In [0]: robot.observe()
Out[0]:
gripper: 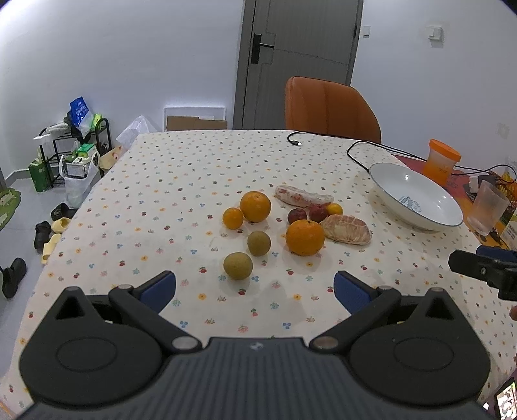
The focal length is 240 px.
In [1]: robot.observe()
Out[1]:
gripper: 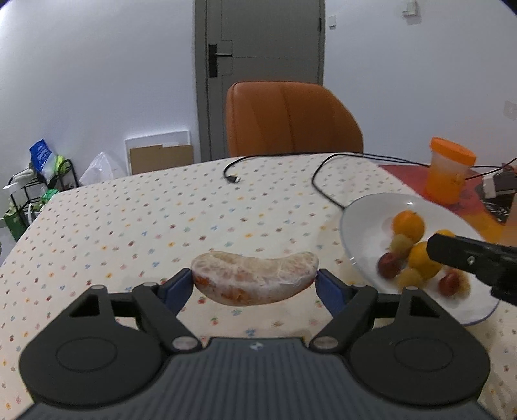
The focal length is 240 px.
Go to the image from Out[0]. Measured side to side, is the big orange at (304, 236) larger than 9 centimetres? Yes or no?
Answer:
No.
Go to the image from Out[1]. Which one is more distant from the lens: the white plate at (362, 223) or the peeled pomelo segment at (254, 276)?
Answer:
The white plate.
